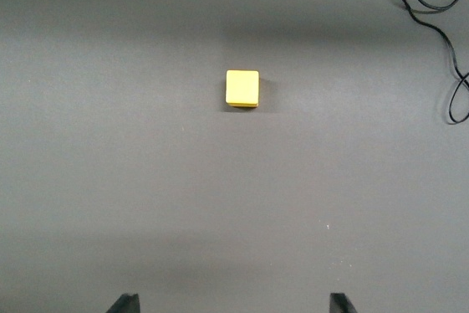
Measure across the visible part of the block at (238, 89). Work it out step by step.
Real size ≈ 5.4 cm
Edges: (225, 89), (259, 89)
Size in the image = 259 - 225 = 34 px
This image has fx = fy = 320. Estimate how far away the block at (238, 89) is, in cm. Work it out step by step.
Distance from the camera = focal length · real size / size in the image = 320 · 5.4 / 34 = 50.8 cm
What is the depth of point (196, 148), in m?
0.569
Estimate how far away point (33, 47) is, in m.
0.558
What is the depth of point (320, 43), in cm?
53.5
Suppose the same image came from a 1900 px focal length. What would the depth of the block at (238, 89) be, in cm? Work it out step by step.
Distance from the camera = focal length · real size / size in the image = 1900 · 5.4 / 34 = 301.8 cm
